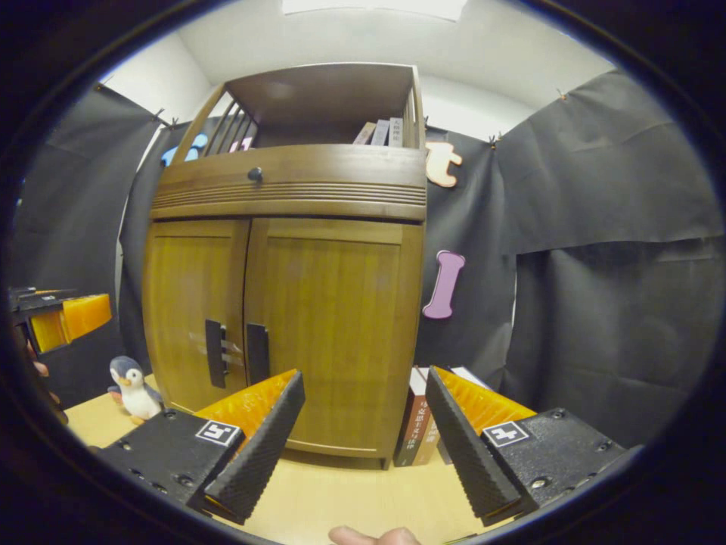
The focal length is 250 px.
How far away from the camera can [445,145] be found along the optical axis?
106.7cm

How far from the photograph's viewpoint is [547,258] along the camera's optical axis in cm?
70.4

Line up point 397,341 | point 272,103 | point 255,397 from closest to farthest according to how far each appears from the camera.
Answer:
1. point 255,397
2. point 397,341
3. point 272,103

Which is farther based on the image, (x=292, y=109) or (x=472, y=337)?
(x=472, y=337)

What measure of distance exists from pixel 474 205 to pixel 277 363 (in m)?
1.113

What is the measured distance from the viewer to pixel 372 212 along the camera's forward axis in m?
0.355

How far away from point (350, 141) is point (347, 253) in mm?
643

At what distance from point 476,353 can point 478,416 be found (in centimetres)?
112.3

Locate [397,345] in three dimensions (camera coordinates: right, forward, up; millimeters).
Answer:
(54, 360, -129)

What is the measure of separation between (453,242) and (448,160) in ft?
1.615

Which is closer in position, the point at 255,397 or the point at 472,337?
the point at 255,397

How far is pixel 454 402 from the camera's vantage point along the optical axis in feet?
0.325

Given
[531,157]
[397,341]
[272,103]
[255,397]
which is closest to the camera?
[255,397]

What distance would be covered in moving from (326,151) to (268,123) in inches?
24.75

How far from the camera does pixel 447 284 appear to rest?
1.033 m

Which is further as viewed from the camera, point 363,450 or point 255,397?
point 363,450

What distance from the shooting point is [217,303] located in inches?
14.43

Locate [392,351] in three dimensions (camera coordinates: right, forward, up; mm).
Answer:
(46, 360, -141)

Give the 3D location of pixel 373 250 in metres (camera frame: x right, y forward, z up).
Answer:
(0.016, 0.362, 0.037)

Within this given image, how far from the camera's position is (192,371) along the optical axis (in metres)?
0.366

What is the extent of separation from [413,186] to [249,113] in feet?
2.556

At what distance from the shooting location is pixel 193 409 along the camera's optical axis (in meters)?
0.371

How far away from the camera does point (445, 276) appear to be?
40.66 inches
